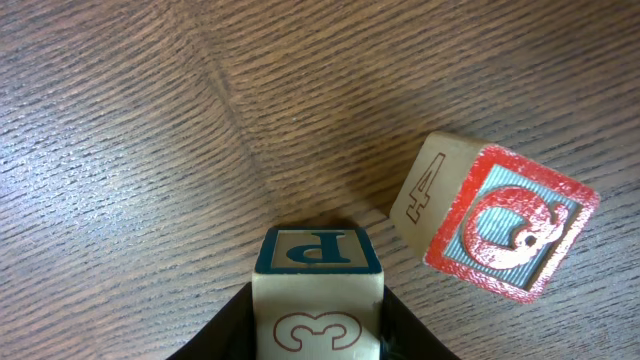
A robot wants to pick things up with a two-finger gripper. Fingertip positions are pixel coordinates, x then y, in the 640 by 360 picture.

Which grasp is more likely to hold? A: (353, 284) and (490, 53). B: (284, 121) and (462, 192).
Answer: A

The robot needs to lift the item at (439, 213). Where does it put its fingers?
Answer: [[429, 272], [510, 120]]

